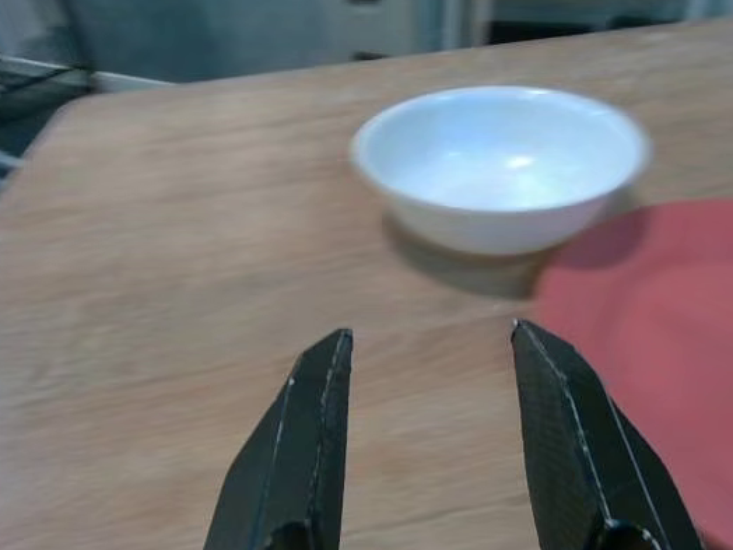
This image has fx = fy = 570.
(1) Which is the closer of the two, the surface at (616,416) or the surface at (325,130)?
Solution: The surface at (616,416).
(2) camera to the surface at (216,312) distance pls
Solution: 29.7 cm.
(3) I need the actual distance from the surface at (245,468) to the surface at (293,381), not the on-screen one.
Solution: 1.7 cm.
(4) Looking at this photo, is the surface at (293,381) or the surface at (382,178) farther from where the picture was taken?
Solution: The surface at (382,178).
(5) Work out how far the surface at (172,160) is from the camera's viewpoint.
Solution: 45.6 cm.
